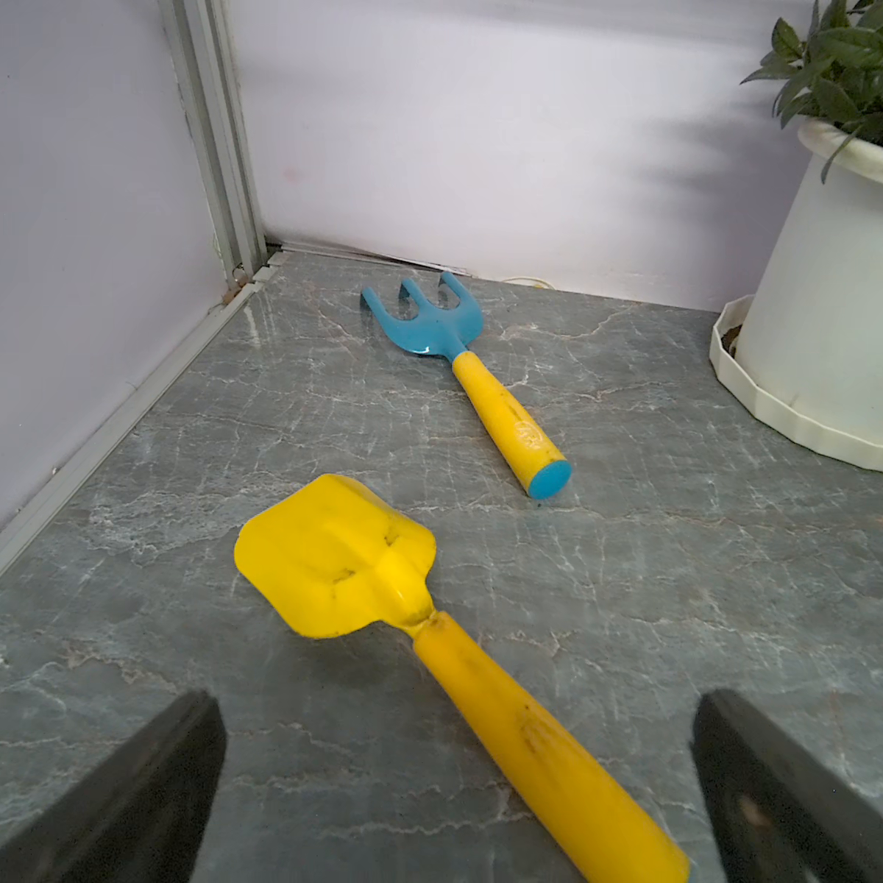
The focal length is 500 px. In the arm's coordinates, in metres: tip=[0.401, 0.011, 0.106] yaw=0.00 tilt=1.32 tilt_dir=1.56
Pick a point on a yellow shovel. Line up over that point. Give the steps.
Yellow shovel: at (337, 559)
Spot straight below the gripper: (432, 844)
Offset right in the picture ≈ -0.041 m
Offset up in the picture ≈ 0.080 m
Picture right, in the arm's axes = (cos(yaw), sin(yaw)) = (cos(0.00), sin(0.00)) = (1.000, 0.000)
Picture up, in the arm's axes = (-sin(yaw), cos(yaw)) = (0.000, 1.000)
Move = offset right × picture right + offset up × picture up = -0.041 × (1.000, 0.000) + 0.080 × (0.000, 1.000) = (-0.041, 0.080) m
New position = tip + move = (0.401, 0.011) + (-0.041, 0.080) = (0.360, 0.091) m
Distance to move = √((-0.041)² + 0.080²) = 0.090 m
Already lined up (within 0.02 m)? 0.090 ≥ 0.02, so no
